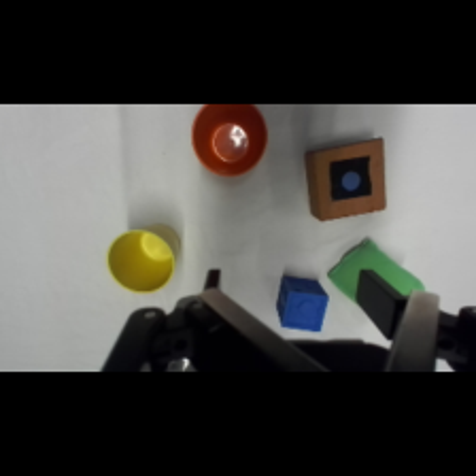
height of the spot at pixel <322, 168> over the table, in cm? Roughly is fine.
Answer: 4
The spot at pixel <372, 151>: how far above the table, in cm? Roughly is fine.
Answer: 4
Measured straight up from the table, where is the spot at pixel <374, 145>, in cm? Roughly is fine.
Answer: 4
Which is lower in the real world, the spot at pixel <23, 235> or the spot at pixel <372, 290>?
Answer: spot at pixel <23, 235>
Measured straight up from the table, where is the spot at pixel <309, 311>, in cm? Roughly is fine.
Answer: 5
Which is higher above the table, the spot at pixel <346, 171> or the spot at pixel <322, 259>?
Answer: spot at pixel <346, 171>
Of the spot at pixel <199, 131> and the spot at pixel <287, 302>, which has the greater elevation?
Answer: spot at pixel <287, 302>
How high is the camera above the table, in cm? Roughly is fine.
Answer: 37
